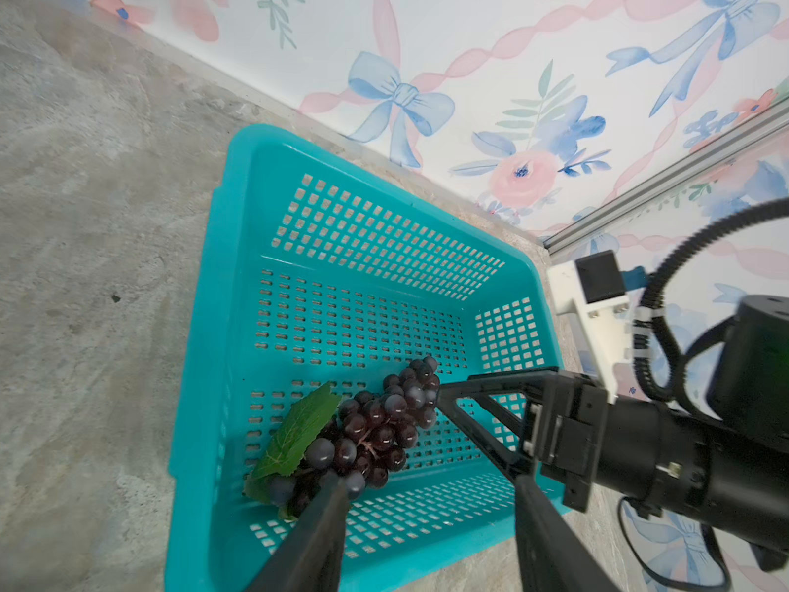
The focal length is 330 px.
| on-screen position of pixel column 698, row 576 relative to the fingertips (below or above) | below |
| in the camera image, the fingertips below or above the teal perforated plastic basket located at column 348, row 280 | below |
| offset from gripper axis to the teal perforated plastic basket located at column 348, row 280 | left by 0.087 meters, down by 0.049 meters |
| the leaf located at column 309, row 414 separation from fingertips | 0.170 meters |
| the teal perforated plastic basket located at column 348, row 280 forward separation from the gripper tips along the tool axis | 0.255 meters |
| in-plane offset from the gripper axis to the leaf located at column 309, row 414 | left by 0.088 meters, down by 0.087 meters |
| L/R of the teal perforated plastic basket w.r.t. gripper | left |
